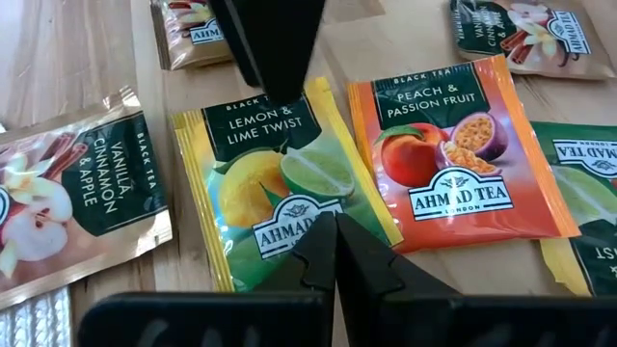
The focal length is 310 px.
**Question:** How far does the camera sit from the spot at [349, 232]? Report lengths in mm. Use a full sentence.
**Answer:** The scene depth at the spot at [349, 232] is 89 mm.

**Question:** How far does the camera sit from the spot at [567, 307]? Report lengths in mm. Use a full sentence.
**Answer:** The scene depth at the spot at [567, 307] is 35 mm.

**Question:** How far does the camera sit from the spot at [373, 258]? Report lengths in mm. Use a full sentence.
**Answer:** The scene depth at the spot at [373, 258] is 73 mm.

